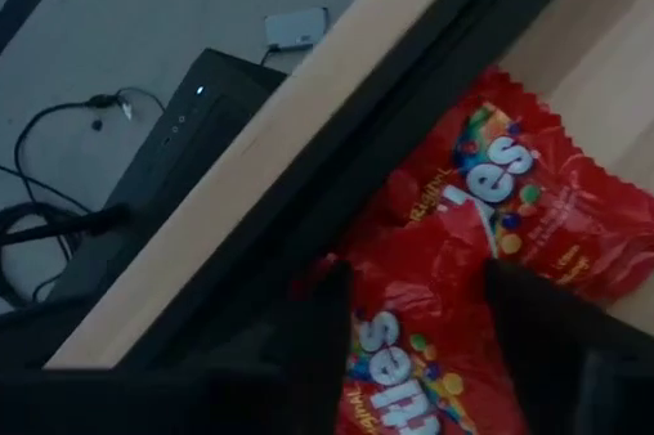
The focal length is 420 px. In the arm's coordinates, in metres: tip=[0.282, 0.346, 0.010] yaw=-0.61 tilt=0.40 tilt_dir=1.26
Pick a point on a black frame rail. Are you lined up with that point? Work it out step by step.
Black frame rail: pixel (286, 216)
Going straight down, the gripper lands at: (415, 279)
Error right in the image ~ -0.030 m
Error up in the image ~ 0.017 m
Image right, in the arm's axes = (cos(yaw), sin(yaw)) = (cos(-0.61), sin(-0.61)) = (0.820, -0.573)
Image up, in the arm's axes = (-sin(yaw), cos(yaw)) = (0.573, 0.820)
Move = error right * image right + error up * image up = -0.030 * (0.820, -0.573) + 0.017 * (0.573, 0.820) = (-0.015, 0.031) m
Goal = tip + move = (0.282, 0.346) + (-0.015, 0.031) = (0.267, 0.377) m
Length of the move = sqrt((-0.015)**2 + 0.031**2) = 0.034 m
Lined up (within 0.02 m)? 0.034 >= 0.02, so no
